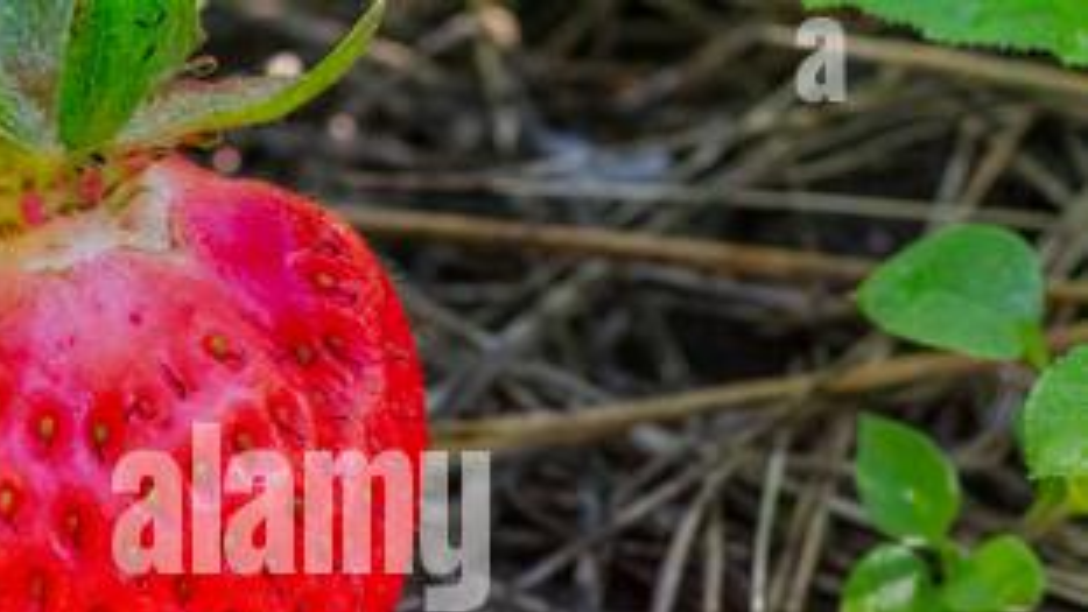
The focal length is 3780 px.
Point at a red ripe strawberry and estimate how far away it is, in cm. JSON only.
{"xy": [29, 512], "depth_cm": 20.7}
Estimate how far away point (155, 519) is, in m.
0.207
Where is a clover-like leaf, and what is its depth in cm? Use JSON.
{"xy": [963, 295], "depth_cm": 23.9}
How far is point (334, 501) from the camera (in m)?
0.213
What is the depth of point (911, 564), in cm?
24.3
